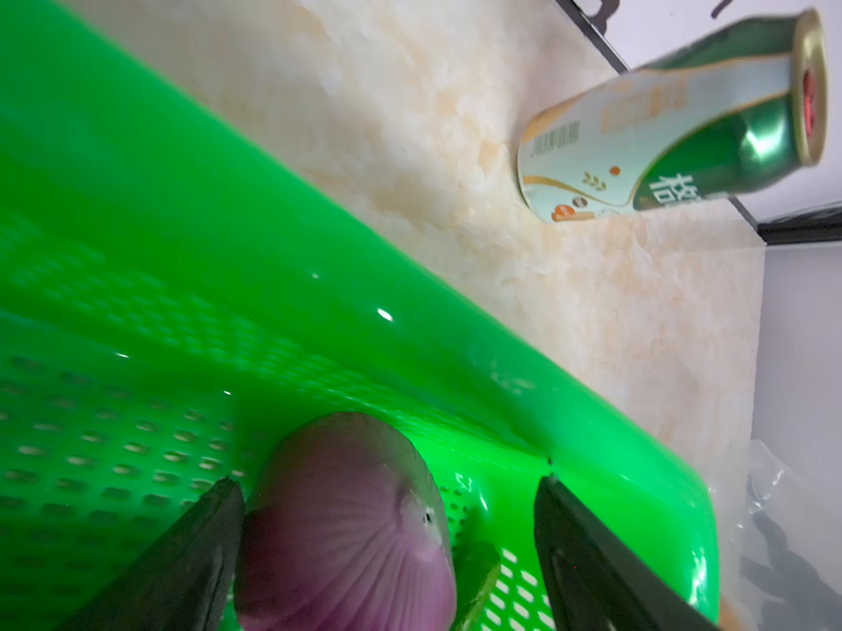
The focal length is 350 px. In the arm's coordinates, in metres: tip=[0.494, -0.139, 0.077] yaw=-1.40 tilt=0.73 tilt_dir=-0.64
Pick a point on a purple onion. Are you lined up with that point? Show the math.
Purple onion: at (345, 523)
Where the gripper would land if it went straight down: (374, 497)
Offset right in the picture: about -0.008 m
Offset up in the picture: about -0.006 m
Picture right, in the arm's axes = (cos(yaw), sin(yaw)) = (cos(-1.40), sin(-1.40)) = (0.170, -0.985)
Picture up, in the arm's axes = (-sin(yaw), cos(yaw)) = (0.985, 0.170)
Move = offset right * picture right + offset up * picture up = -0.008 * (0.170, -0.985) + (-0.006) * (0.985, 0.170) = (-0.007, 0.007) m
Goal = tip + move = (0.494, -0.139) + (-0.007, 0.007) = (0.487, -0.132) m
Length of the move = sqrt((-0.007)^2 + 0.007^2) = 0.010 m
Lined up (within 0.02 m)? 0.010 < 0.02, so yes
